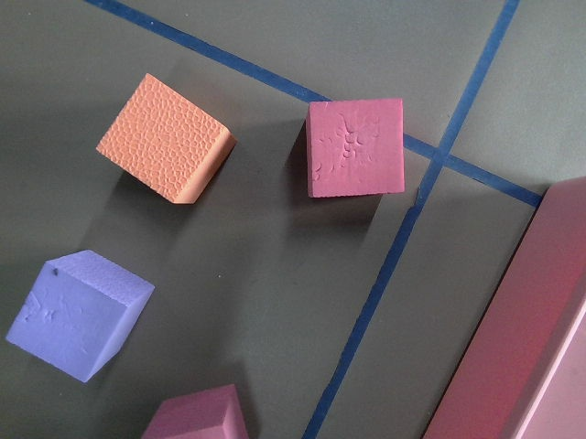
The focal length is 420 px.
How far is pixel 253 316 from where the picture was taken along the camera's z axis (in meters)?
0.336

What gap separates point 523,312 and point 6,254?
385 mm

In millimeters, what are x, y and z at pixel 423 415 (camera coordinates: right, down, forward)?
(104, 160, 342)

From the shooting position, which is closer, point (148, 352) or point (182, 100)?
point (182, 100)

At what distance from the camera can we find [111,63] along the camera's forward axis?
0.325 metres

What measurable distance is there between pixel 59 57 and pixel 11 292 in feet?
0.614

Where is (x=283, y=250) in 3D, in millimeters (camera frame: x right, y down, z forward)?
(-8, 25, 333)

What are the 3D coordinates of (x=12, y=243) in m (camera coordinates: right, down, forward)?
(-0.220, 0.020, 0.330)

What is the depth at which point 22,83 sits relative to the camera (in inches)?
12.77

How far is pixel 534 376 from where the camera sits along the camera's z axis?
0.247m

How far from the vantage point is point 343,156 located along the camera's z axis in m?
0.274

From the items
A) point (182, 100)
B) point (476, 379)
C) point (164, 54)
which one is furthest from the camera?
point (164, 54)

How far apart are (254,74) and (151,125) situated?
3.86 inches

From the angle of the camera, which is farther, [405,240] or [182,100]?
[405,240]

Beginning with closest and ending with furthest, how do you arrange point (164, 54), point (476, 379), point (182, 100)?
point (182, 100) < point (476, 379) < point (164, 54)

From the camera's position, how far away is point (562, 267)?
0.885 ft

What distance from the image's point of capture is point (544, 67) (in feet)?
1.082

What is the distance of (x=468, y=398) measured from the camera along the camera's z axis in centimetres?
30.4

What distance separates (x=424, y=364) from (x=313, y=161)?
191 millimetres

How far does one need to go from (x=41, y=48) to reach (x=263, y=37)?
0.558ft

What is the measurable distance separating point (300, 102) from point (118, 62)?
0.470 ft

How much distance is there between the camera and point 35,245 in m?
0.330
